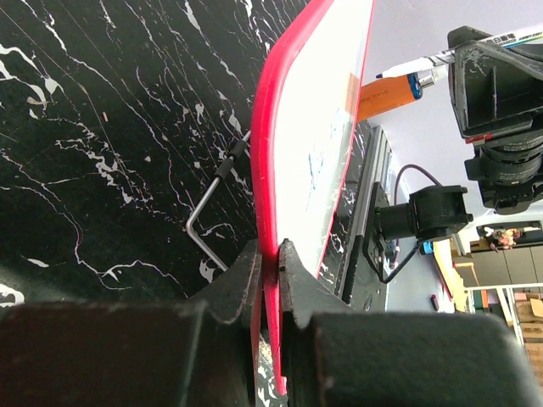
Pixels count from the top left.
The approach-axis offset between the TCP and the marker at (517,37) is 15.9 centimetres.
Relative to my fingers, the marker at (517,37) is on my right.
